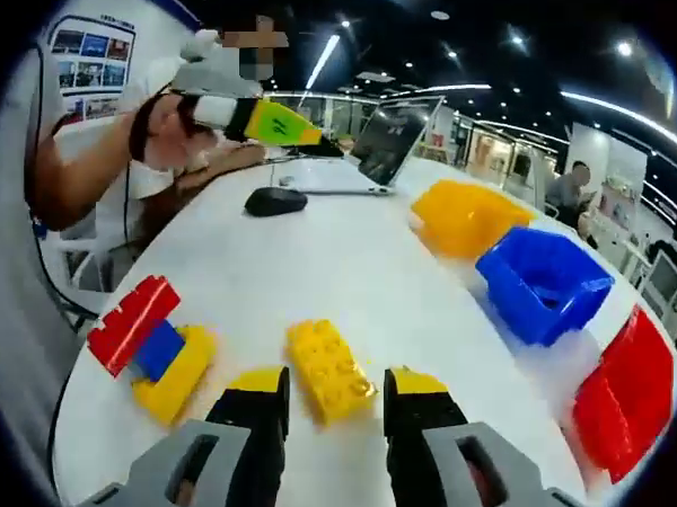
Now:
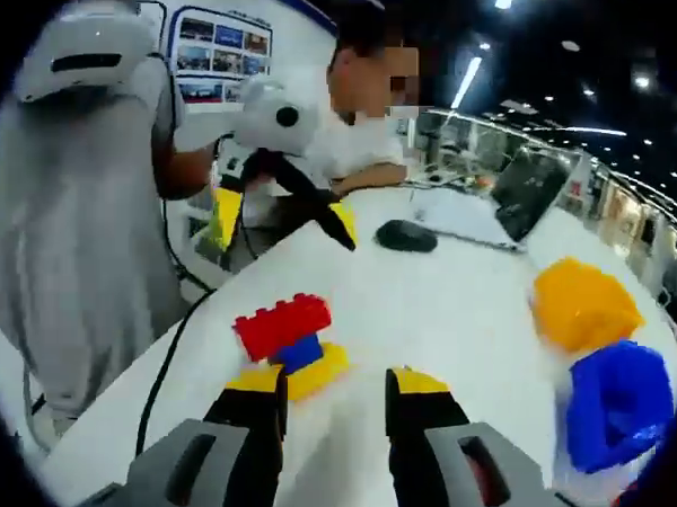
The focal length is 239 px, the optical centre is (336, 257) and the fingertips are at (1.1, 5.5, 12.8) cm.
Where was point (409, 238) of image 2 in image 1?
[277, 200]
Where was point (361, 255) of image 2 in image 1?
[234, 230]
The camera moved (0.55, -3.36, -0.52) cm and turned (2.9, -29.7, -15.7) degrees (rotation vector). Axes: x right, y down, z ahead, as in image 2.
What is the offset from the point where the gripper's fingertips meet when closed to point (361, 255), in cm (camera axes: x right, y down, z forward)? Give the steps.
In image 1: (234, 230)
Lens distortion: too large to triangulate
Depth ≈ 33.8 cm
Right of the camera = (x − centre x) × depth / focal length = (361 − 336) × 33.8 / 239 = 3.5 cm
Down from the camera = (y − centre y) × depth / focal length = (255 − 257) × 33.8 / 239 = -0.3 cm
Offset = (right, down, depth) − fingertips = (3.5, -0.3, 33.8) − (1.1, 5.5, 12.8) = (2.4, -5.8, 21.0) cm
Would the fingertips close on that exact spot? no
